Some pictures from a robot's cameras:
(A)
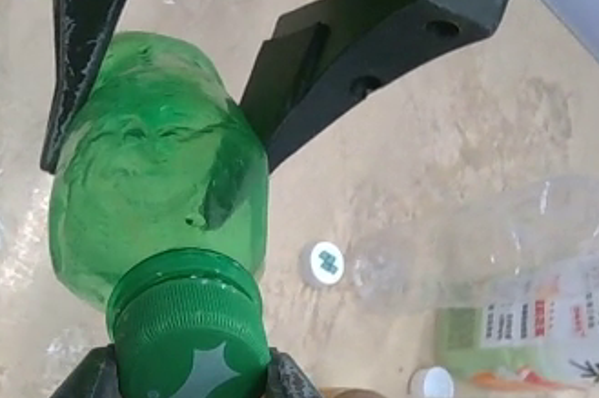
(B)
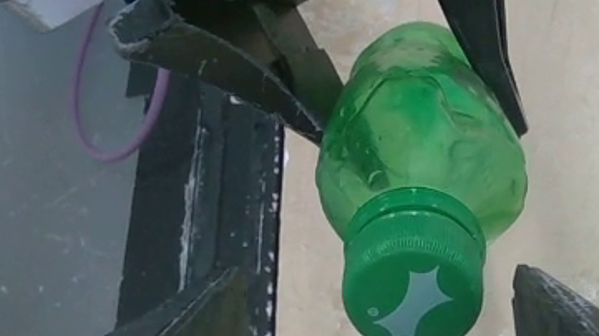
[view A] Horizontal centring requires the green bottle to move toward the right.
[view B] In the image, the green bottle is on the right.
